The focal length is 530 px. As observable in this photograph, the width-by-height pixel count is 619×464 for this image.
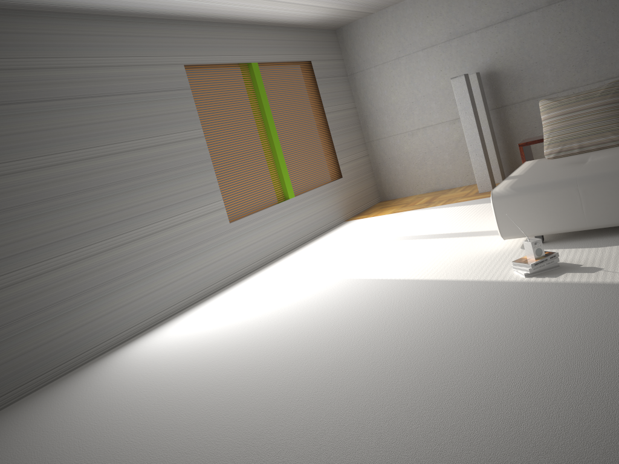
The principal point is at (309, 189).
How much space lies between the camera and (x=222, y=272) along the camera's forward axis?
613 cm

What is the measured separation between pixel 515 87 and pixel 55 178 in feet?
21.0

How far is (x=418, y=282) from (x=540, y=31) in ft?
16.7

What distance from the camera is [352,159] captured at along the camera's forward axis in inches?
355

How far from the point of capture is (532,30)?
7695 mm

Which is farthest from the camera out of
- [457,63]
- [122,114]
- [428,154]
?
[428,154]

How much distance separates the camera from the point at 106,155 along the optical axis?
5166 mm

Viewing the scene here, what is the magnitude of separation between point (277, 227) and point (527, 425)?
5.14 metres

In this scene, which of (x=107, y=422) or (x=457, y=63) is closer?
(x=107, y=422)

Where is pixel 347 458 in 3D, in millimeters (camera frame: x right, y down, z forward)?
(158, 1129, 2236)

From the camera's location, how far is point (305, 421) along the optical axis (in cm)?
263

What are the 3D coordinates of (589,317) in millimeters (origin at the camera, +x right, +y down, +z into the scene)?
(1521, 698, 2907)

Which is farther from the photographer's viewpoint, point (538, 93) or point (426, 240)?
point (538, 93)

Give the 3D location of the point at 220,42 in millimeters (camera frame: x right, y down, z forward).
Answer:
(-1136, -1870, 6809)

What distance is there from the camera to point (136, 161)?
17.8ft

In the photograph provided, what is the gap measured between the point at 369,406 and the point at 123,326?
10.3ft

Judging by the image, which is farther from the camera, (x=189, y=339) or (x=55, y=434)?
(x=189, y=339)

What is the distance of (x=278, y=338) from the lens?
3.94 meters

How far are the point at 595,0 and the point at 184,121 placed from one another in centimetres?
568

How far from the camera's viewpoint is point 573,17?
7.39 meters

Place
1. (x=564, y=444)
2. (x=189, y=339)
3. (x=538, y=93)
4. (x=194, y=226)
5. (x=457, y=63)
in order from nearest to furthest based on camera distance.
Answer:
(x=564, y=444), (x=189, y=339), (x=194, y=226), (x=538, y=93), (x=457, y=63)

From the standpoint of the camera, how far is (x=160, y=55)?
19.5 feet

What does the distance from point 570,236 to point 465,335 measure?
1896 millimetres
